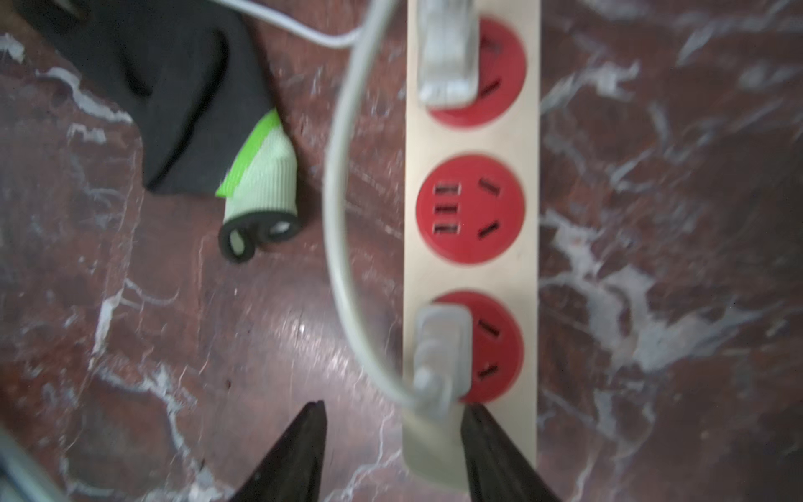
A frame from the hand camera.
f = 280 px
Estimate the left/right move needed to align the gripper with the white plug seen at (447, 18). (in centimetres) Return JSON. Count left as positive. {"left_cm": -1.4}
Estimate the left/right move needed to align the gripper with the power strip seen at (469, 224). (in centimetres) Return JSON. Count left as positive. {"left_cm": -2.6}
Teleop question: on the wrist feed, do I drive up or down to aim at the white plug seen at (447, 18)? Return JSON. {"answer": "up"}
